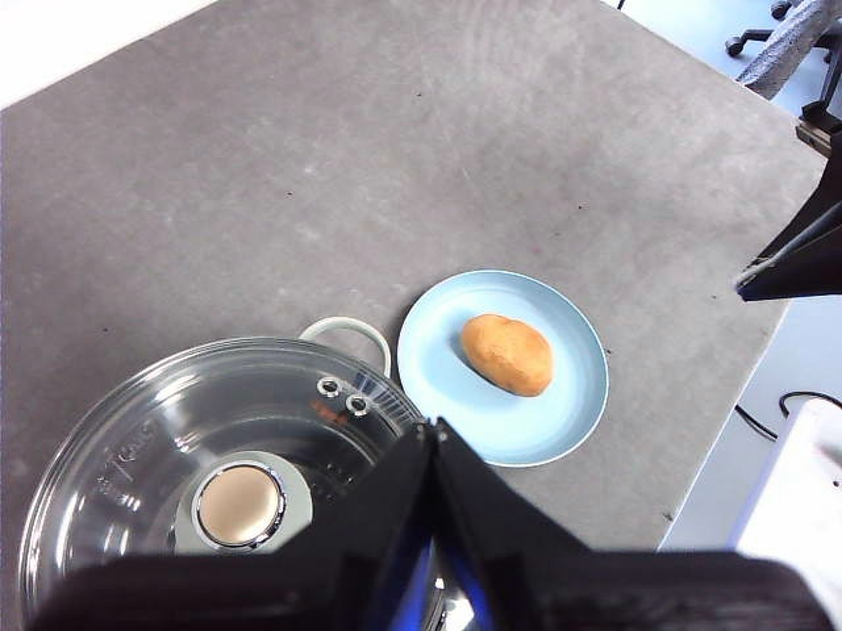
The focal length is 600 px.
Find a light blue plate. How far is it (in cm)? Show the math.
Pixel: (513, 430)
Edge pixels: (420, 299), (592, 429)
Span in the image = sqrt((592 - 420)^2 + (429 - 299)^2) = 216 px
Actual span ≈ 20.2 cm
Depth = focal length * actual span / span in the image = 600 * 20.2 / 216 = 56.1 cm
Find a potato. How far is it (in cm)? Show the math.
Pixel: (507, 351)
Edge pixels: (462, 330), (551, 374)
Span in the image = sqrt((551 - 462)^2 + (374 - 330)^2) = 99 px
Actual span ≈ 9.0 cm
Depth = focal length * actual span / span in the image = 600 * 9.0 / 99 = 54.5 cm
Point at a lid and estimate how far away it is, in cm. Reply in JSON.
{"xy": [159, 456], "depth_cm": 38.4}
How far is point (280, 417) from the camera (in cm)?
41.3
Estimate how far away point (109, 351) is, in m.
0.531
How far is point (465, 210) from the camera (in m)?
0.673
